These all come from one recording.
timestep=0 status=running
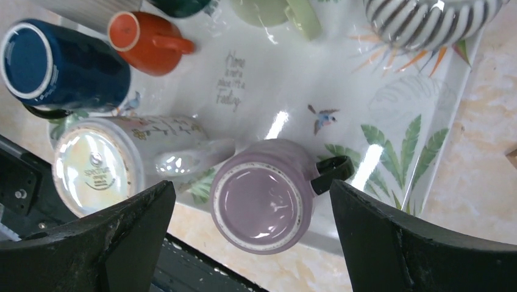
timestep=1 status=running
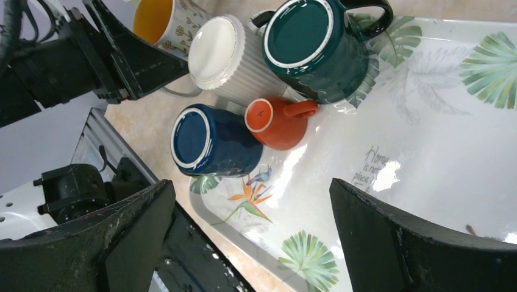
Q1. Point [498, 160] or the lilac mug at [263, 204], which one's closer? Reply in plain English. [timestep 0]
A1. That would be the lilac mug at [263, 204].

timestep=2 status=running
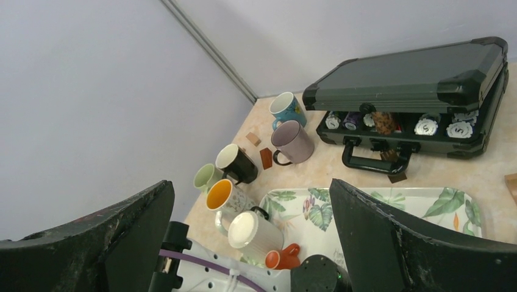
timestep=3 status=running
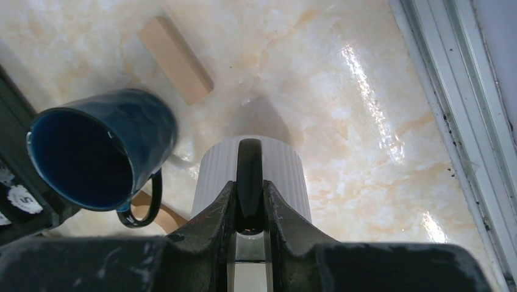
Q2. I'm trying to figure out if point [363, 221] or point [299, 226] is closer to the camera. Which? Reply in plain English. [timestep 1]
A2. The nearer one is point [363, 221].

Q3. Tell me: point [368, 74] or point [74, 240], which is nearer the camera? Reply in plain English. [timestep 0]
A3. That would be point [74, 240].

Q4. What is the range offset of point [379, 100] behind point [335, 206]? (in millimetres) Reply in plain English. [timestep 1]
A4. 131 mm behind.

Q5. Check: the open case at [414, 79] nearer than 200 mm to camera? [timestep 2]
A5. Nope

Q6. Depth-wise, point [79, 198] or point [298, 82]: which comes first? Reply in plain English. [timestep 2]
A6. Point [79, 198] is nearer the lens.

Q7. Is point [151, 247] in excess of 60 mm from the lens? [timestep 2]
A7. Yep

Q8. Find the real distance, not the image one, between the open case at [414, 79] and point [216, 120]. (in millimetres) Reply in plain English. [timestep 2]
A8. 719 mm

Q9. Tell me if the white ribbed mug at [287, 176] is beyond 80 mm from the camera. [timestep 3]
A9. Yep

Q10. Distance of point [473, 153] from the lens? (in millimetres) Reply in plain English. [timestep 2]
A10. Roughly 436 mm.

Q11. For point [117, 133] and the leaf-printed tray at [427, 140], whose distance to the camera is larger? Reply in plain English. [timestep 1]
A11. Farther: point [117, 133]

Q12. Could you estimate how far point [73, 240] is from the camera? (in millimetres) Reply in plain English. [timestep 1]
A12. Maybe 68 mm.

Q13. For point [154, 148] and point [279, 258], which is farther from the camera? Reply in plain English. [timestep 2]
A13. Probably point [154, 148].

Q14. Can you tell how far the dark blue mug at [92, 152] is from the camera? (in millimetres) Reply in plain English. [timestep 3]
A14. About 248 mm from the camera.

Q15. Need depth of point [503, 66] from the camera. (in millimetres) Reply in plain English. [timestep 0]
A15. Its depth is about 232 mm.

